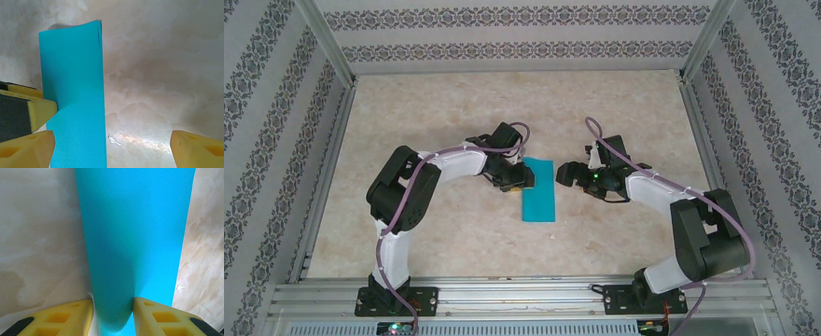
Give the up/down error between the gripper's forward axis and the small whitish fleck @ column 114, row 140, measured in the wrist camera view. In millimeters, please. A rough figure will do.
Answer:
Down 43 mm.
Forward gap along the approach axis between gripper tips and the small whitish fleck @ column 114, row 140? In millimeters, please. A rough figure will do.
Answer:
Roughly 37 mm.
